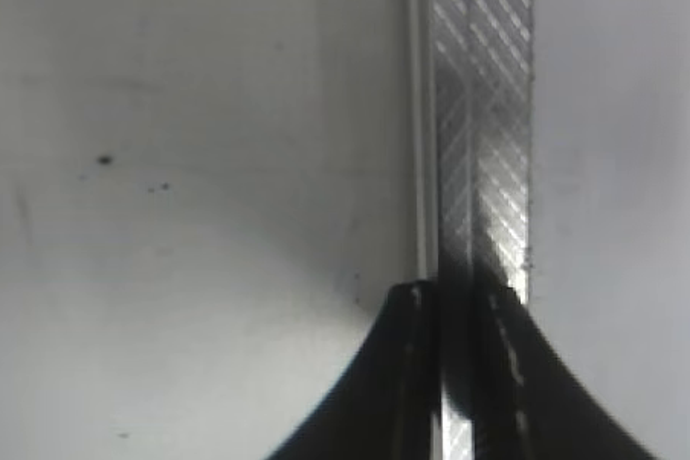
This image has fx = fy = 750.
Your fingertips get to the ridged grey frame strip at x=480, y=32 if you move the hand 0.2 inches to the right, 2.1 inches up and 0.1 inches forward.
